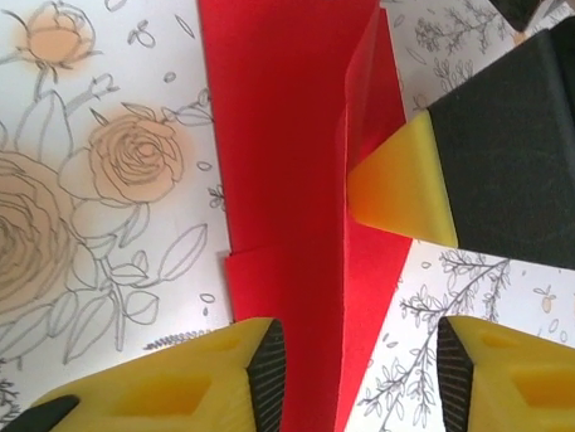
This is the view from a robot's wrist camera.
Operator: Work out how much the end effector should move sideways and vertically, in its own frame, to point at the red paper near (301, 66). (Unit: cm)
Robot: left by 2.1 cm; up by 2.3 cm
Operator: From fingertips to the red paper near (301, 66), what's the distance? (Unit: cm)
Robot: ~11.4 cm
